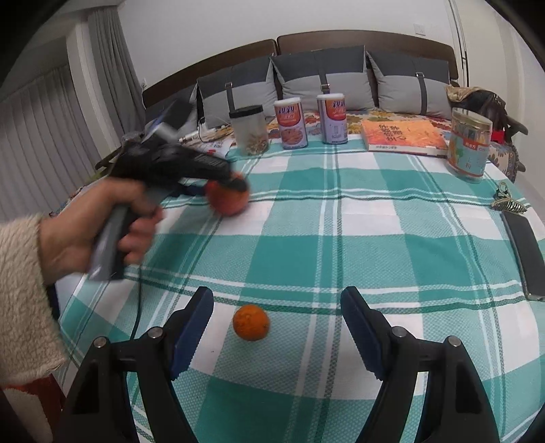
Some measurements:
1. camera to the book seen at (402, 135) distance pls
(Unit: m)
about 0.382 m
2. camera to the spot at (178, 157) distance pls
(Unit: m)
about 0.170 m
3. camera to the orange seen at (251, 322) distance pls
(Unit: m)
about 0.162 m
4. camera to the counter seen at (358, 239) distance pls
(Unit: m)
about 0.230 m
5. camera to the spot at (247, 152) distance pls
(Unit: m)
about 0.499 m
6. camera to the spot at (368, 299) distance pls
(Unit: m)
about 0.175 m
